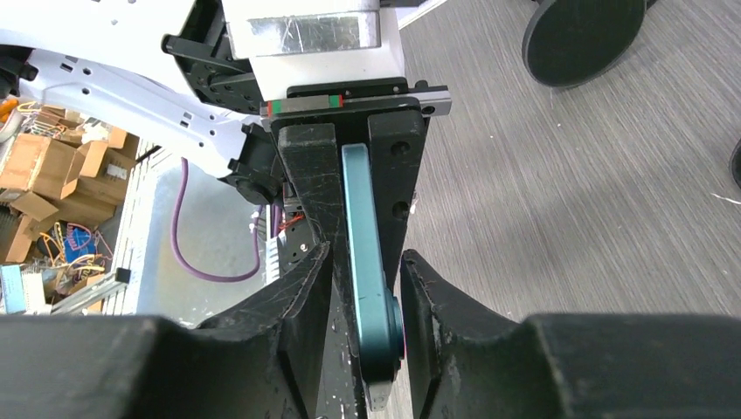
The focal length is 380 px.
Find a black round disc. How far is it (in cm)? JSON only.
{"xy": [582, 30], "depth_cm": 36.3}
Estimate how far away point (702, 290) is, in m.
0.30
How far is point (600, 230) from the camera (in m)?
0.35
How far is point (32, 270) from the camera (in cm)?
253.5
